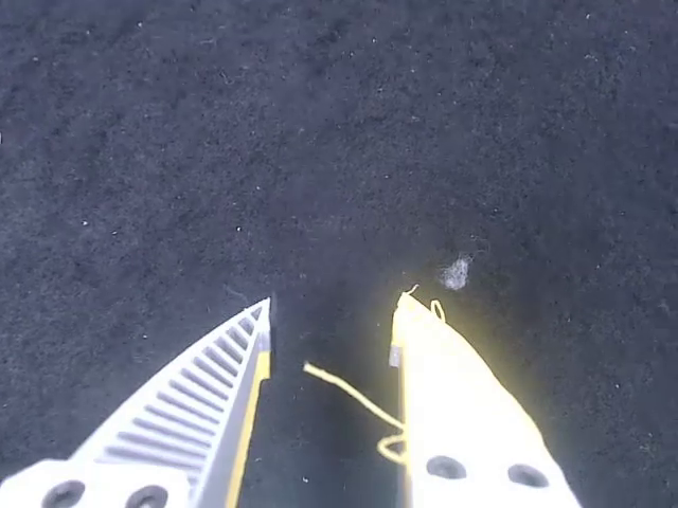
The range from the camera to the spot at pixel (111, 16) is 14.7 centimetres.
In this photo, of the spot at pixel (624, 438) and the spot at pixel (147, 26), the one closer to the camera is the spot at pixel (147, 26).
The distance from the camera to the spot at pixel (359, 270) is 16.3 centimetres.
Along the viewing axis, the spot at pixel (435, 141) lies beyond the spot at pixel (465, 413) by 8.1 centimetres.
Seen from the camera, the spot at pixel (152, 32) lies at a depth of 15.0 centimetres.
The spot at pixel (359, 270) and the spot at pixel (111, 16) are 11.1 centimetres apart.
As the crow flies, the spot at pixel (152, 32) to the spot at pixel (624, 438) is 22.1 centimetres.
